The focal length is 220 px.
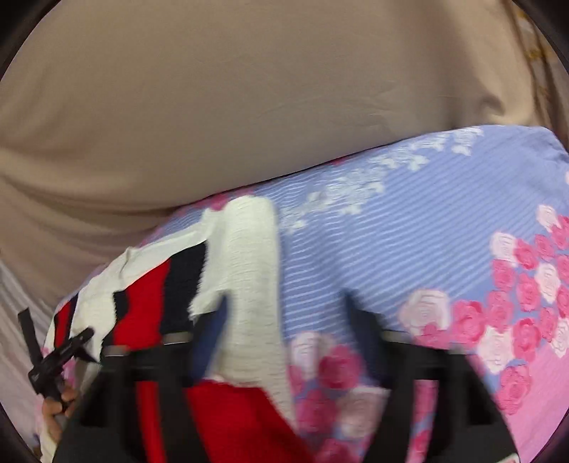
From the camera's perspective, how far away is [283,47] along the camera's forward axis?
7.19 inches

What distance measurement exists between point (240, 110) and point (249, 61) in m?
0.064

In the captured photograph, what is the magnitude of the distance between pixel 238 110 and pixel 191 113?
0.062 metres

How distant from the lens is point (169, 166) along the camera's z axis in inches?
10.93

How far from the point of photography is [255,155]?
0.917 feet

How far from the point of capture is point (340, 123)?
0.250 meters

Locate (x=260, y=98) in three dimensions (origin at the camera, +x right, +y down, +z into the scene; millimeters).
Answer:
(-29, -166, 226)

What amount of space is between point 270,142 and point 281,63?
0.346 feet

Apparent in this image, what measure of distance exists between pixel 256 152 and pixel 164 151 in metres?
0.131

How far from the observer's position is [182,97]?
0.701ft

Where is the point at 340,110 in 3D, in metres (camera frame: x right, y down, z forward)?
(0.069, -0.159, 0.239)

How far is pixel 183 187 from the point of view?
304 millimetres

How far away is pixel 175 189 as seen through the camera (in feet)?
1.001

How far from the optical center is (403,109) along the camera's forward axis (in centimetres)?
22.8

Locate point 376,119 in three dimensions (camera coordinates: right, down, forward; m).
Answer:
(0.120, -0.154, 0.244)

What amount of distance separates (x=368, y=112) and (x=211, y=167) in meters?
0.223

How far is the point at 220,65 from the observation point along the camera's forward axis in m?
0.193
